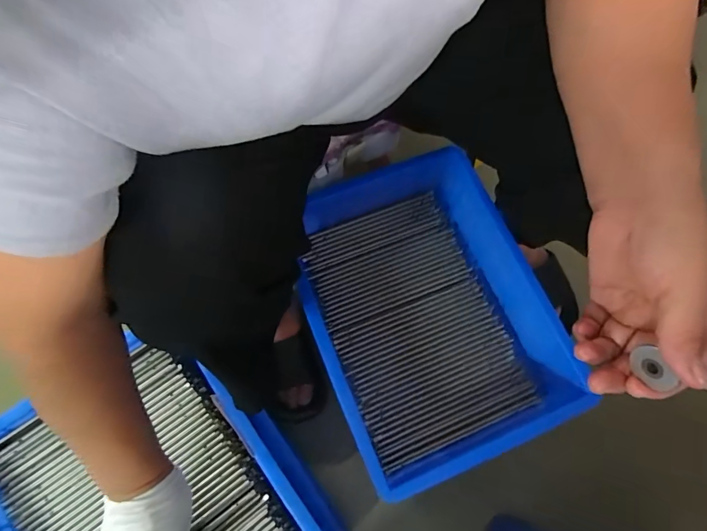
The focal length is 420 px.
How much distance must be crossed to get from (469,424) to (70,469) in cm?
51.5

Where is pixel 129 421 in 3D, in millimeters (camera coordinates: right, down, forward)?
(-206, 143, 383)

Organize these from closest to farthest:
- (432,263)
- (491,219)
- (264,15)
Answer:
(264,15) → (491,219) → (432,263)

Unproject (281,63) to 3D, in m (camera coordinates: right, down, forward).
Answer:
(-0.043, -0.123, 0.253)

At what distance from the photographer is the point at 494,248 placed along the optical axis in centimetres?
63.1

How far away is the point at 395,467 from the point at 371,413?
76 mm

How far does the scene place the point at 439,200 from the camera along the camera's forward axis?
70.3 cm

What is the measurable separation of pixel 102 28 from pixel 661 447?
4.517 ft

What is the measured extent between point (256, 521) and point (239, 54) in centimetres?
50.5

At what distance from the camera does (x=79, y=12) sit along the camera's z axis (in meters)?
0.176

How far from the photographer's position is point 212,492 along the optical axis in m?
0.503

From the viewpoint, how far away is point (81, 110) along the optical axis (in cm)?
20.6

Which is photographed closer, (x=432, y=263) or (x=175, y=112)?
(x=175, y=112)

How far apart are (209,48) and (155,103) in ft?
0.145

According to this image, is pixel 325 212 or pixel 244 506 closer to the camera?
pixel 244 506

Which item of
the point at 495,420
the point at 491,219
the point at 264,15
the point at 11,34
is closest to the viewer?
the point at 11,34

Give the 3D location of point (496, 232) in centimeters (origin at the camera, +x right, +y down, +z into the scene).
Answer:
(21.4, -4.8, 62.0)

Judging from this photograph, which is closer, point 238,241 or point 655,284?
point 655,284

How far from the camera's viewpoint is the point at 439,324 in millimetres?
654

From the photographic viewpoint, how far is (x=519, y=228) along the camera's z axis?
0.618 metres

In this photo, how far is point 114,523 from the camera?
416 mm

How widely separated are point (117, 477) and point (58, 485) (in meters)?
0.201

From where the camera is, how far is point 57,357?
0.296 meters
